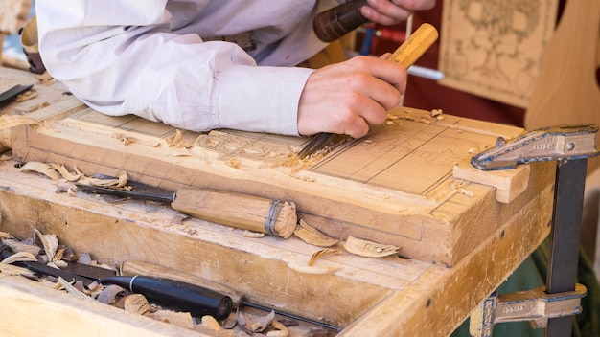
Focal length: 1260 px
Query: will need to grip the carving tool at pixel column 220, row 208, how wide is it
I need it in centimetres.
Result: My estimate is 3 cm.
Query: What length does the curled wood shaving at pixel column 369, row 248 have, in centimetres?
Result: That's around 5 cm.
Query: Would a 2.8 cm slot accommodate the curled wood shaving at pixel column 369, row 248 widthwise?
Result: yes
